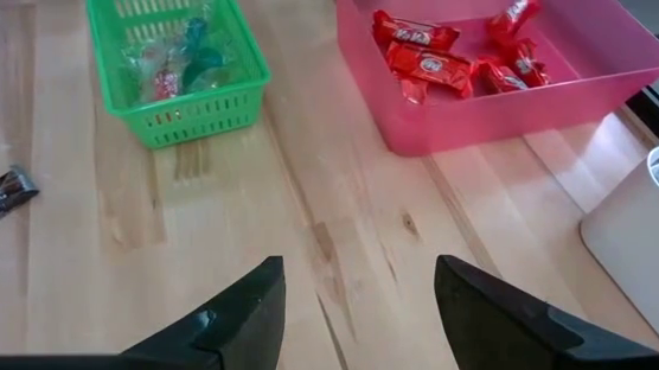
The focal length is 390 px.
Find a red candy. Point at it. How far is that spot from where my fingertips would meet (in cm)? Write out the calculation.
Where the fingertips would meet: pixel (372, 276), depth ~ 10.9 cm
Red candy: pixel (433, 36), depth ~ 37.3 cm
Forward = object depth - fingertip depth = 37.3 - 10.9 = 26.4 cm
Right of the fingertips ~ 8.5 cm
Down from the fingertips ~ -18.8 cm
Straight-line distance = sqrt(forward**2 + right**2 + down**2) = sqrt(26.4**2 + 8.5**2 + (-18.8)**2) = 33.5 cm
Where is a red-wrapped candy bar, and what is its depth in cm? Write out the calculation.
Position in the image: (433, 65)
Opposite edges: (388, 49), (470, 81)
Apparent size = sqrt((470 - 388)**2 + (81 - 49)**2) = 88 px
Actual size ~ 8.3 cm
Depth = focal length * actual size / apparent size = 390 * 8.3 / 88 = 36.8 cm
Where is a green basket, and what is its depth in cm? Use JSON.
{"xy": [211, 112], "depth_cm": 28.5}
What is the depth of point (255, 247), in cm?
27.1
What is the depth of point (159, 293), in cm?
24.8
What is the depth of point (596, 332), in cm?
6.5
